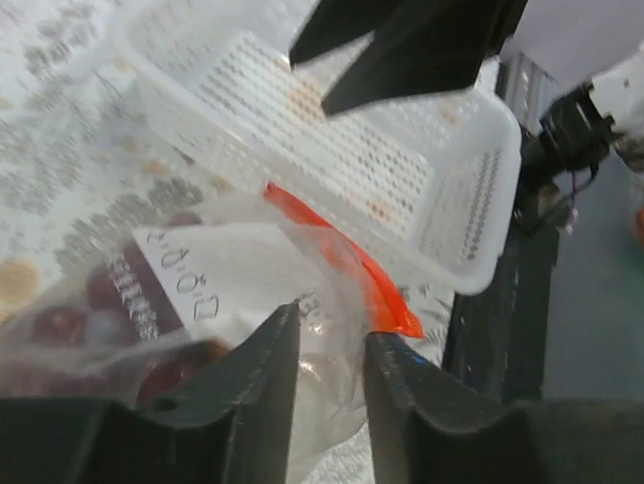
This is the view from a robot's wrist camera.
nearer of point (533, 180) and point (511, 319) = Point (511, 319)
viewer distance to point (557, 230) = 65 cm
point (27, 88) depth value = 40 cm
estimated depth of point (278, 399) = 10 cm
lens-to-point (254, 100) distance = 50 cm
